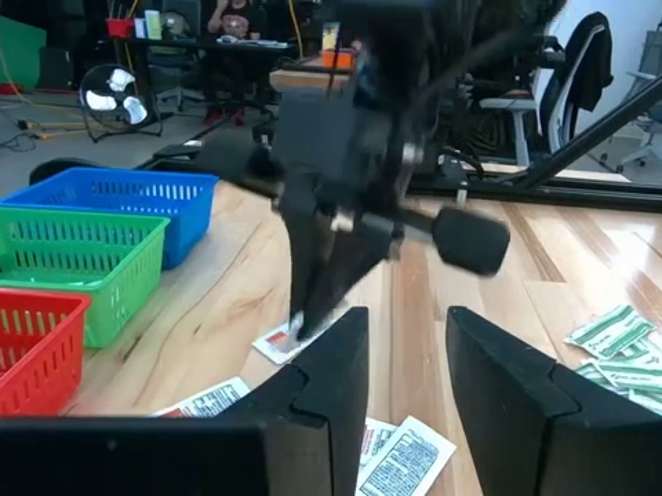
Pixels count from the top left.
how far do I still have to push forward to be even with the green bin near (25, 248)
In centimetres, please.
25.1 cm
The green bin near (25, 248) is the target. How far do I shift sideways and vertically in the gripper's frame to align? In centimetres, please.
left by 29.9 cm, down by 6.8 cm
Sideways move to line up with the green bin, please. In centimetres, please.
left by 29.9 cm
